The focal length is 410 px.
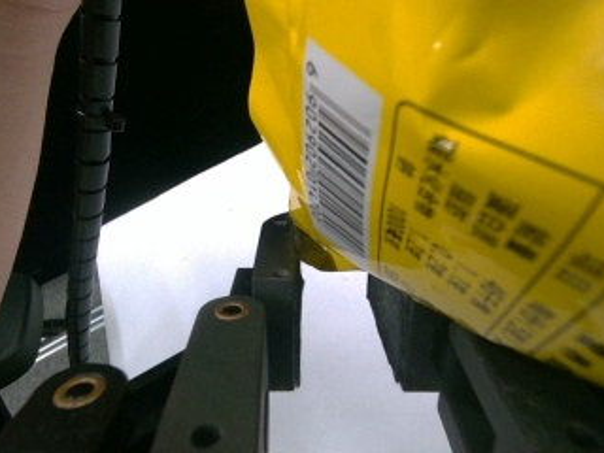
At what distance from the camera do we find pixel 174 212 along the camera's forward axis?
0.352m

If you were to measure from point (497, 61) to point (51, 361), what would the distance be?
1.362 m

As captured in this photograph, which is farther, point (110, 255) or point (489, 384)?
point (110, 255)

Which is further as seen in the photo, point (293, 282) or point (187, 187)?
point (187, 187)

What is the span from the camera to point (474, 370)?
6.1 cm

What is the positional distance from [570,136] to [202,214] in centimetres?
31.6

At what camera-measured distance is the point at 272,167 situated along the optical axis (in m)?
0.355

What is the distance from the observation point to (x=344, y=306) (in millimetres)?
247

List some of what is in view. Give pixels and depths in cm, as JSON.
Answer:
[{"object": "yellow snack bag", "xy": [510, 170], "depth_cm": 4.9}]

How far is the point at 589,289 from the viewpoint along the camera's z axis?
0.052 metres

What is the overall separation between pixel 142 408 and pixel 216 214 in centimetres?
27.8

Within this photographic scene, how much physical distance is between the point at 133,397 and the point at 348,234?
4.2cm

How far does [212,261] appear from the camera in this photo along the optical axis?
302 mm

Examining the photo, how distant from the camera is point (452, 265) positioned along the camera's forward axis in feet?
0.212

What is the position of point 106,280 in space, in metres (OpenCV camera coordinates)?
(-0.153, 0.042, 0.320)

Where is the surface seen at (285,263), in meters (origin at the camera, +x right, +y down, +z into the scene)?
(-0.003, 0.008, 0.087)

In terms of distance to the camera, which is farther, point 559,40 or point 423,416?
point 423,416

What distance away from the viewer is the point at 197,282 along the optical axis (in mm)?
292
